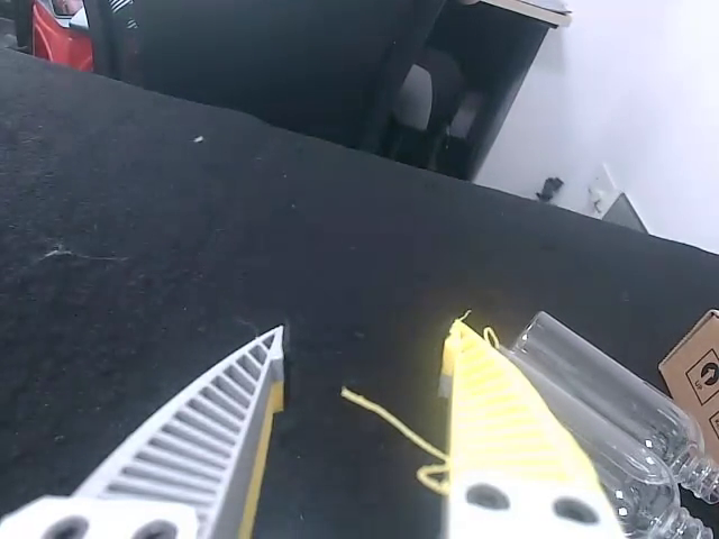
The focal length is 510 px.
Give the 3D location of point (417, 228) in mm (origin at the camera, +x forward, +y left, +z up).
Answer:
(374, -53, 25)

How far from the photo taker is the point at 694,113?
1.137m

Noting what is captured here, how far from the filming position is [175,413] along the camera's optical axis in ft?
0.326

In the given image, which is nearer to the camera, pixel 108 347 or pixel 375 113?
pixel 108 347

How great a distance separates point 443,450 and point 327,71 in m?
0.536

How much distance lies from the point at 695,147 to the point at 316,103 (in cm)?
93.3

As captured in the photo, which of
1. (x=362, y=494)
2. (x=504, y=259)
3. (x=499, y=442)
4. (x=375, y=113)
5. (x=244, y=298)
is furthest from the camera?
(x=375, y=113)

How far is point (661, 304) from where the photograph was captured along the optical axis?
0.377 metres

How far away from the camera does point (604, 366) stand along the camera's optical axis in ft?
0.862

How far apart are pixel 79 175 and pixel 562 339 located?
0.308 metres

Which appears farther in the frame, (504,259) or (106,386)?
(504,259)

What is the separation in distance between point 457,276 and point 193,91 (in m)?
0.514

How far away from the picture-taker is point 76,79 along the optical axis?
1.376ft

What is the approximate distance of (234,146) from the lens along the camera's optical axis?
399 millimetres

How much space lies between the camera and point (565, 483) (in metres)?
0.078

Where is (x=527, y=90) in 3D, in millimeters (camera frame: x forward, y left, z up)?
(1690, -602, 570)

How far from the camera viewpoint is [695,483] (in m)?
0.241

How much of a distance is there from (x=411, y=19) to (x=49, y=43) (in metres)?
0.868

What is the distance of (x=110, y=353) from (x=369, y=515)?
13.7cm

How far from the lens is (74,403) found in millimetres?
216

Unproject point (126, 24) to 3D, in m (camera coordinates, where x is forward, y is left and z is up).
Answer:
(0.652, 0.280, 0.305)

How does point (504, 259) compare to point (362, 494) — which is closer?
point (362, 494)

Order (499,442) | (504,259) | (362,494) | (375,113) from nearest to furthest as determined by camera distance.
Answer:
(499,442)
(362,494)
(504,259)
(375,113)
